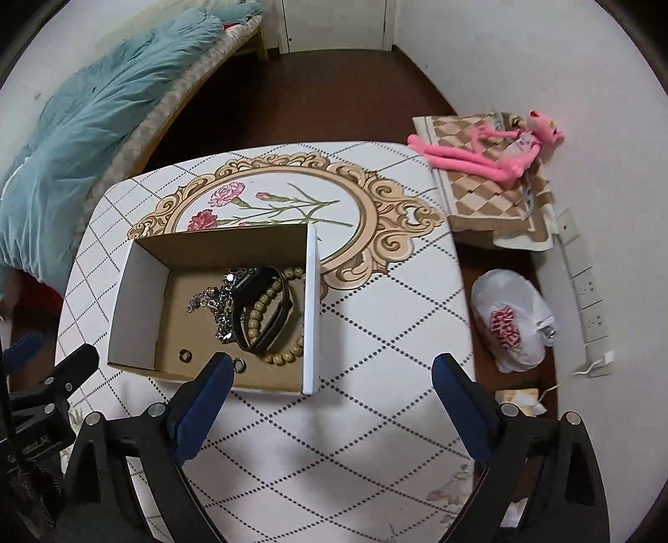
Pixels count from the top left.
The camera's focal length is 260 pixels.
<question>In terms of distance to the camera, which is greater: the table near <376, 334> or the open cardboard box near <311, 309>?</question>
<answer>the table</answer>
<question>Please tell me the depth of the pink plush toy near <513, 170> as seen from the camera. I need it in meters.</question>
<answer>0.451 metres</answer>
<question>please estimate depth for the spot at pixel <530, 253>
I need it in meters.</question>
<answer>0.641 metres</answer>
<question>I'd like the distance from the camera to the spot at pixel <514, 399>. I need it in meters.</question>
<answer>0.477 metres</answer>
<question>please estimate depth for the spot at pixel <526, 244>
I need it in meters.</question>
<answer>0.519 metres</answer>
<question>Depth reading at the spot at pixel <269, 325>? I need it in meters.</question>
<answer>0.201 metres</answer>
